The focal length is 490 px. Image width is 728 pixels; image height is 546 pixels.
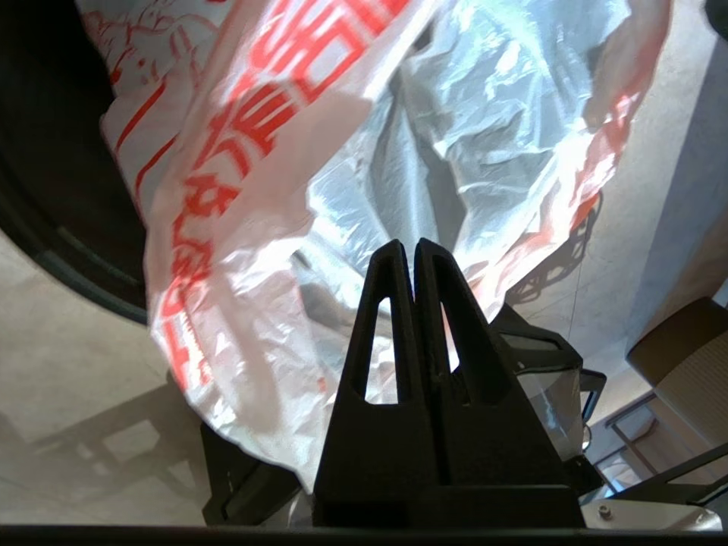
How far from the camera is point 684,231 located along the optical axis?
947 millimetres

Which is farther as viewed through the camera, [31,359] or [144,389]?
[144,389]

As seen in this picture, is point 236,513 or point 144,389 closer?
point 236,513

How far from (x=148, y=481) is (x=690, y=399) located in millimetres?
1144

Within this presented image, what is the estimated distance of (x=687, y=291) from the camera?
44.62 inches

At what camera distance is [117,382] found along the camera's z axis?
23.57 inches

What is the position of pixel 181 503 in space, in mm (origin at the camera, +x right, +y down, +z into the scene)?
(-310, 392, 830)

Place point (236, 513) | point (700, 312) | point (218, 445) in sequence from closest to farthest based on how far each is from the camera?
1. point (236, 513)
2. point (218, 445)
3. point (700, 312)

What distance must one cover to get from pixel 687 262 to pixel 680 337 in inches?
8.85

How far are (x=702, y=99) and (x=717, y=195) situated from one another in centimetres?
27.5

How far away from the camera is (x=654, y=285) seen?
1.044 metres

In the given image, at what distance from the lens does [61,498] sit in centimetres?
69.5

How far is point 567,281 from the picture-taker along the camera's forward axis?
88.9cm

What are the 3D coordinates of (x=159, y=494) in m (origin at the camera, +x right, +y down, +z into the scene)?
(-0.330, 0.358, 0.788)

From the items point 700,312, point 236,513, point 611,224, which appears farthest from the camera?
point 700,312

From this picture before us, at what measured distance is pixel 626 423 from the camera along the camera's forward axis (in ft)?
5.213

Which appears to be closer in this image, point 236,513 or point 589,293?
point 236,513

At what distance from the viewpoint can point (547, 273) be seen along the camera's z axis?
0.845 metres

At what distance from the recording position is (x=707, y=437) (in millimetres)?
1088

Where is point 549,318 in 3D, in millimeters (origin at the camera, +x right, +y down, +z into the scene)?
(359, 87, 950)

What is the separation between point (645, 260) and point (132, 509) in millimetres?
1026

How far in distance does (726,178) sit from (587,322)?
1.186ft

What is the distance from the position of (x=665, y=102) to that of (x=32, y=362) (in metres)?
0.866
